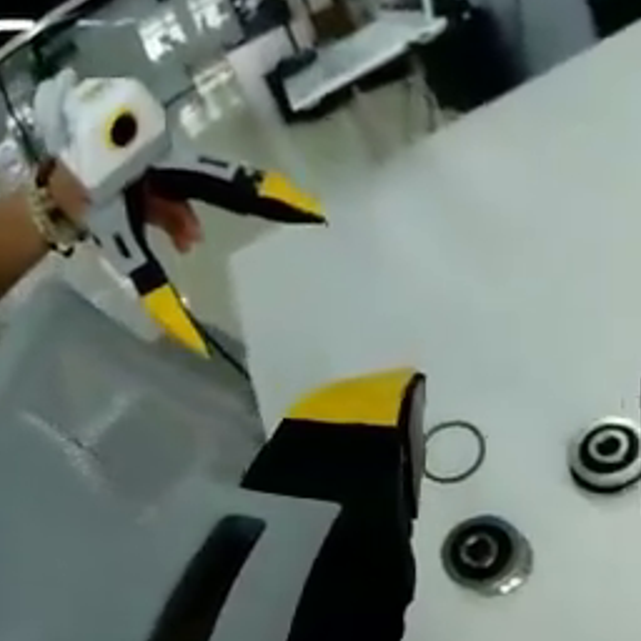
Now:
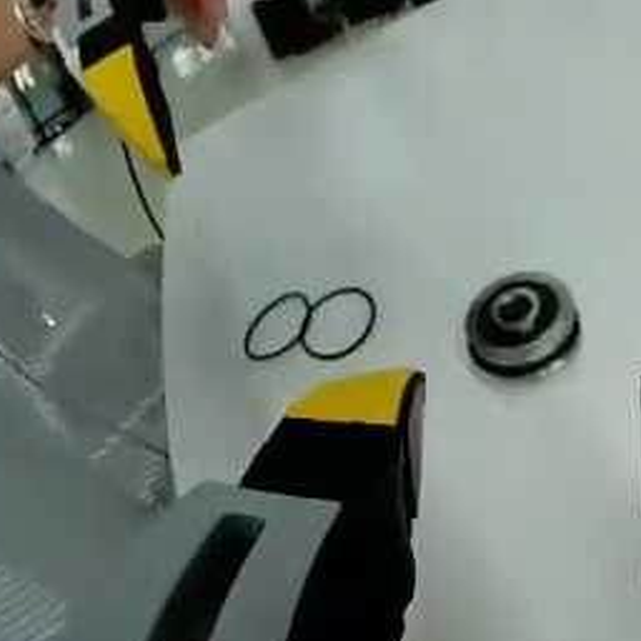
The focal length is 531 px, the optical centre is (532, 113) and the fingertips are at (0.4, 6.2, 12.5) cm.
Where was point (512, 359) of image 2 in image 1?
[607, 481]
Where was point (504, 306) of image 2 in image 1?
[600, 443]
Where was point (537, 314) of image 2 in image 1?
[625, 450]
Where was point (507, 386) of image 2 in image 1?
[601, 499]
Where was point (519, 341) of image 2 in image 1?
[612, 469]
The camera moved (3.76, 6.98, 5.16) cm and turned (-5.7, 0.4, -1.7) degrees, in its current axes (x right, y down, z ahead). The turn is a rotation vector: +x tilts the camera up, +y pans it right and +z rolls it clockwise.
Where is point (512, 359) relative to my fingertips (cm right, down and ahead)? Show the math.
In image 1: (607, 481)
Lens distortion: too large to triangulate
Depth by eye ≈ 17.2 cm
Right of the camera ≈ -0.7 cm
Down from the camera ≈ 8.6 cm
From the fingertips = (right, down, depth) − fingertips = (-0.7, 8.6, 17.2) − (0.4, 6.2, 12.5) = (-1.1, 2.4, 4.7) cm
Would the fingertips close on that exact spot? no
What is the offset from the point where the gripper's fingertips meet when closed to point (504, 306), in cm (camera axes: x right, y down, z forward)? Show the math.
In image 1: (600, 443)
Lens distortion: too large to triangulate
Depth by eye ≈ 18.9 cm
Right of the camera ≈ -1.0 cm
Down from the camera ≈ 7.2 cm
From the fingertips = (right, down, depth) − fingertips = (-1.0, 7.2, 18.9) − (0.4, 6.2, 12.5) = (-1.4, 1.0, 6.4) cm
Would the fingertips close on that exact spot? no
